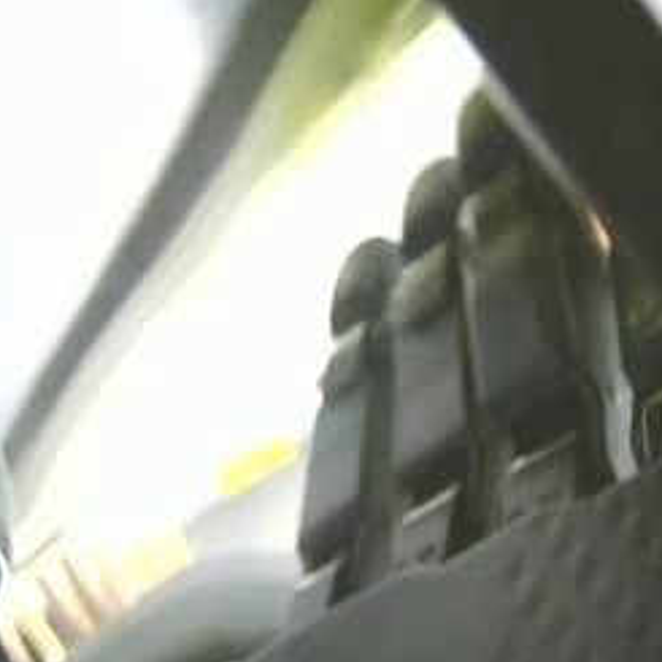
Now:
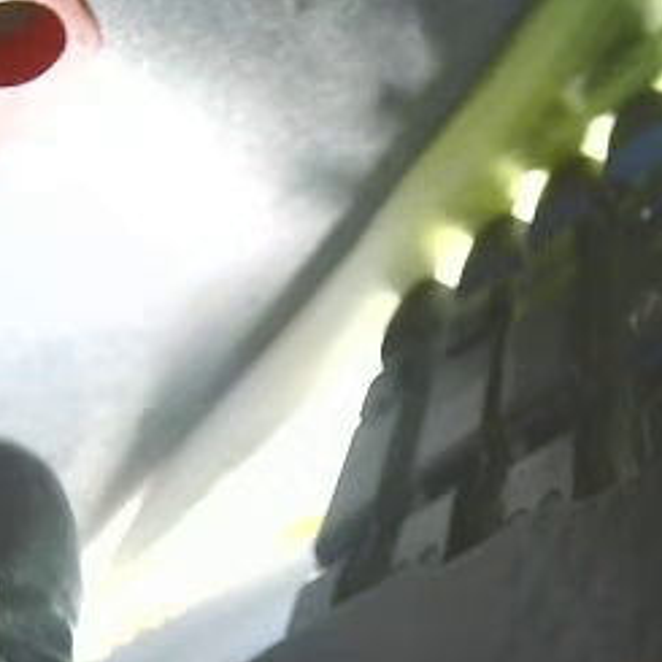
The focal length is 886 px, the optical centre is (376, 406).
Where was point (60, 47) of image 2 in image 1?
out of view
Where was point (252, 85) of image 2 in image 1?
out of view
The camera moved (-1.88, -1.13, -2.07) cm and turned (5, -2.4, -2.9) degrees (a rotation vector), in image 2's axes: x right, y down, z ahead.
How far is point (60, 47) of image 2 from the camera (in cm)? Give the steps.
Match in image 1: out of view, so can't triangulate
Depth by eye ≈ 12.1 cm
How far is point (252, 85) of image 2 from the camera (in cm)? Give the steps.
Match in image 1: out of view, so can't triangulate
Depth by eye ≈ 15.8 cm
